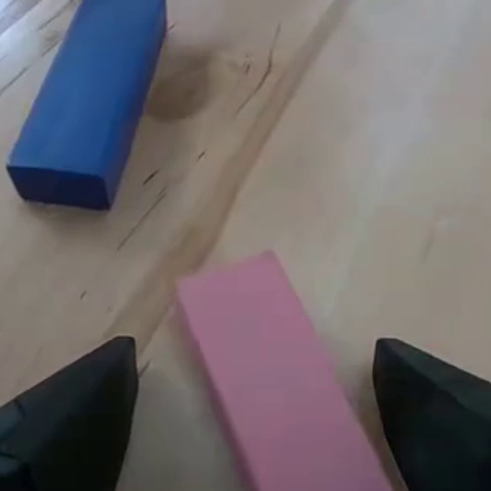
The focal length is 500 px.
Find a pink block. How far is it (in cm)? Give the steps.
Position in the image: (314, 474)
Endpoints: (233, 445), (342, 393)
Size in the image = √((342 - 233)² + (445 - 393)²) = 121 px
True size ≈ 2.3 cm
Distance from the camera = focal length · true size / size in the image = 500 · 2.3 / 121 = 9.5 cm
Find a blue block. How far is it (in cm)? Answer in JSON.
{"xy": [68, 157], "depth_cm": 11.0}
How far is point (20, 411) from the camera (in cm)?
7.1
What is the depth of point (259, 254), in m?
0.115
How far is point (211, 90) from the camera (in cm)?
13.8
